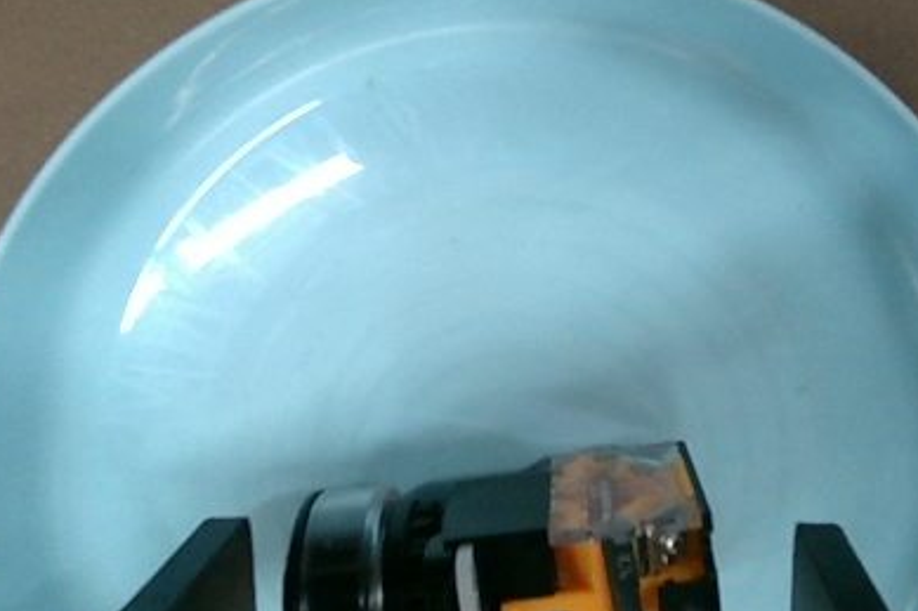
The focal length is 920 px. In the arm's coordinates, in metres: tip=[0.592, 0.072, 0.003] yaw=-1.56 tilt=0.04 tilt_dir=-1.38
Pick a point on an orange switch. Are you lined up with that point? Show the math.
Orange switch: at (527, 595)
Going straight down, the gripper lands at: (523, 573)
Error right in the image ~ 0.001 m
Error up in the image ~ 0.009 m (measured in the arm's xy plane; from this camera angle, the point appears below the landing spot)
Image right, in the arm's axes = (cos(yaw), sin(yaw)) = (cos(-1.56), sin(-1.56)) = (0.011, -1.000)
Image up, in the arm's axes = (-sin(yaw), cos(yaw)) = (1.000, 0.011)
Move = error right * image right + error up * image up = 0.001 * (0.011, -1.000) + 0.009 * (1.000, 0.011) = (0.009, -0.001) m
Goal = tip + move = (0.592, 0.072) + (0.009, -0.001) = (0.601, 0.071) m
Length of the move = sqrt(0.009**2 + (-0.001)**2) = 0.009 m
Lined up (within 0.02 m)? 0.009 < 0.02, so yes
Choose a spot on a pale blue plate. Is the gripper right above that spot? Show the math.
Pale blue plate: at (527, 171)
Going straight down, the gripper lands at: (523, 573)
Error right in the image ~ 0.002 m
Error up in the image ~ 0.072 m
Image right, in the arm's axes = (cos(yaw), sin(yaw)) = (cos(-1.56), sin(-1.56)) = (0.011, -1.000)
Image up, in the arm's axes = (-sin(yaw), cos(yaw)) = (1.000, 0.011)
Move = error right * image right + error up * image up = 0.002 * (0.011, -1.000) + 0.072 * (1.000, 0.011) = (0.072, -0.001) m
Goal = tip + move = (0.592, 0.072) + (0.072, -0.001) = (0.664, 0.071) m
Length of the move = sqrt(0.072**2 + (-0.001)**2) = 0.072 m
Lined up (within 0.02 m)? 0.072 >= 0.02, so no
